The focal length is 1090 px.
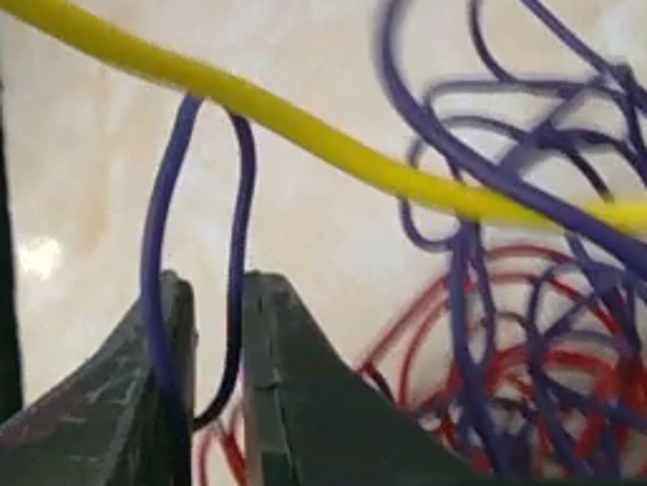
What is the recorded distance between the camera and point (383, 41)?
0.771 ft

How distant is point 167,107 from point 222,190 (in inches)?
1.36

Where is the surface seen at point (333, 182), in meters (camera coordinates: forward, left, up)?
(0.238, -0.002, 0.014)

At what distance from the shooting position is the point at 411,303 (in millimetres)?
216

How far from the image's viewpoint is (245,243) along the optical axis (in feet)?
0.798

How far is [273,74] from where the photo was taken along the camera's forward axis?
259 mm

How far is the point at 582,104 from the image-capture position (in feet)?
0.697

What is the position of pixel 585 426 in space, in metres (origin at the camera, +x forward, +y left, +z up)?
(0.185, -0.042, -0.030)

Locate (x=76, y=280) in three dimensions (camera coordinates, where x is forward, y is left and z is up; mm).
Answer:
(266, 61, -9)

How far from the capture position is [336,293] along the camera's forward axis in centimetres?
22.7

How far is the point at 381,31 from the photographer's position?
236 millimetres

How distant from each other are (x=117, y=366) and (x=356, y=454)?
0.102 ft

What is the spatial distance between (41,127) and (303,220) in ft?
0.319

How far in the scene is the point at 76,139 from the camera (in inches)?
11.25

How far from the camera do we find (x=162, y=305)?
0.129 meters
